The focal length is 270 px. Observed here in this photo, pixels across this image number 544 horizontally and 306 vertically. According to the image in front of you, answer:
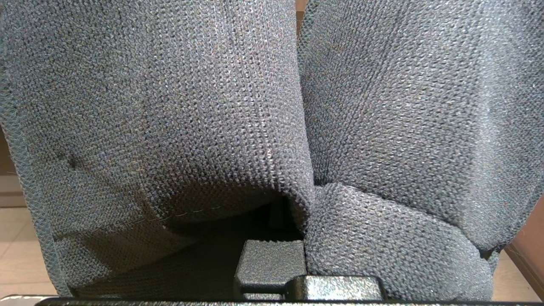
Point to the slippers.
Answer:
(179, 106)

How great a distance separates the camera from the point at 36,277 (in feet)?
2.36

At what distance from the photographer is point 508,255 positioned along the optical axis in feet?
2.68
